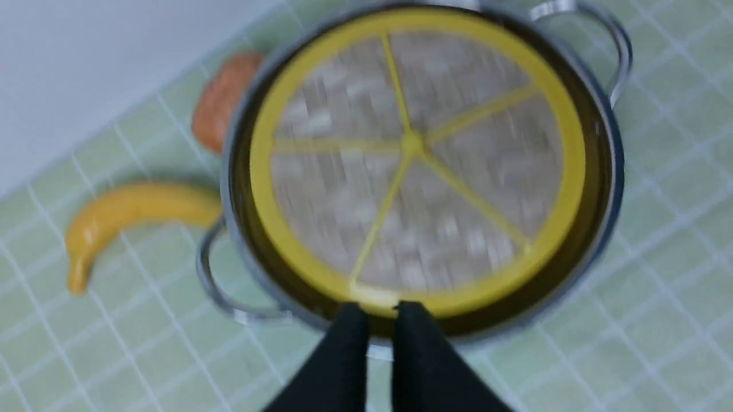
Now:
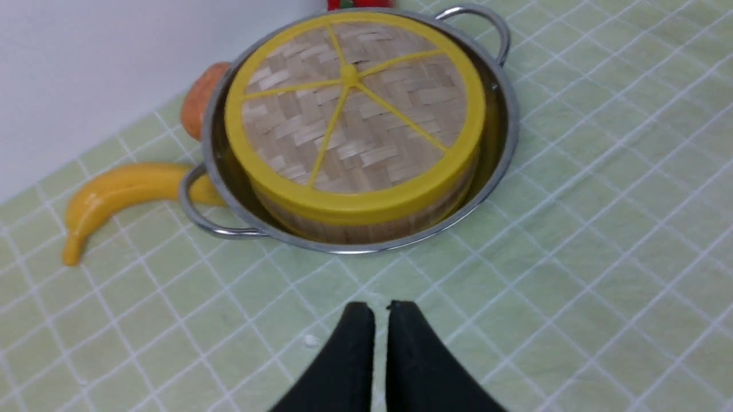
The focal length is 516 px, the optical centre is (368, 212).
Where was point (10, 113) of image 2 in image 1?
out of view
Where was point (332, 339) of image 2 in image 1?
on the gripper
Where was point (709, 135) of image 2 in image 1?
out of view
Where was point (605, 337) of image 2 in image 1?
out of view
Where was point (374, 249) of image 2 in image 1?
hidden
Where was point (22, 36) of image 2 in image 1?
out of view
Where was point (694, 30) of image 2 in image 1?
out of view
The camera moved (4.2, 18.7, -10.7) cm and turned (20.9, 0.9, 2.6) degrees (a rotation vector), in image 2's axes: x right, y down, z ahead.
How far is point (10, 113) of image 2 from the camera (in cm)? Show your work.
Same point in image 1: out of view, so can't triangulate
Depth ≈ 45.2 cm
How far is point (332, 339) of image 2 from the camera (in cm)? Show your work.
Same point in image 1: it moves with the camera, so can't triangulate
Depth ≈ 9.6 cm
